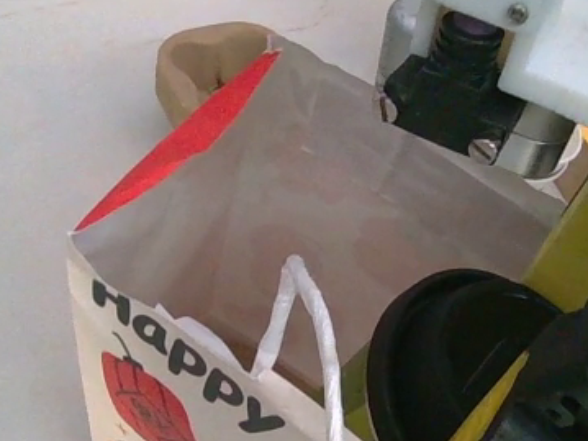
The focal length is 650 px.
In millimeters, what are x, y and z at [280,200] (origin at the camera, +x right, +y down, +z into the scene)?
(-6, -9, 295)

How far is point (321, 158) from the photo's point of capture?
26.5 centimetres

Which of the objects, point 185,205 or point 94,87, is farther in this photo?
point 94,87

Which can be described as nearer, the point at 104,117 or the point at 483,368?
the point at 483,368

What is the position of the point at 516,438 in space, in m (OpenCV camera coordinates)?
(0.040, 0.039, 0.111)

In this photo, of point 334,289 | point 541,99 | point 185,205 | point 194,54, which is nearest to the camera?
point 541,99

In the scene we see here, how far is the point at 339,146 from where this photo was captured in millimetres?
256

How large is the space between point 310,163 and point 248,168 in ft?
0.090

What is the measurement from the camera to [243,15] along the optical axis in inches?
25.96

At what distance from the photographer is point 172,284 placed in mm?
300

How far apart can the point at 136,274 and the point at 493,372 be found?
0.140m

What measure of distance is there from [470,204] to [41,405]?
0.987 ft

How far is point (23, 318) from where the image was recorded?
1.416 feet

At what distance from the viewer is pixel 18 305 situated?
1.433ft

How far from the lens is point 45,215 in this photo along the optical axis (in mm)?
482

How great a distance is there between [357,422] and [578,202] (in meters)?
0.095

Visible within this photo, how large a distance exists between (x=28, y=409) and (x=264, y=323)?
159 mm

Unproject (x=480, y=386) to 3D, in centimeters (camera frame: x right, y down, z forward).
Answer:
(5.2, 4.6, 17.5)

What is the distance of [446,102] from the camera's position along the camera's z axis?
4.56 inches

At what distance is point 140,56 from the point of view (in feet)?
1.962

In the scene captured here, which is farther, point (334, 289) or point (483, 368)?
point (334, 289)

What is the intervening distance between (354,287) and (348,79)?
0.120 meters

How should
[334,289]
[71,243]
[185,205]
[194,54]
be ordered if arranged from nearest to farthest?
[71,243]
[185,205]
[334,289]
[194,54]
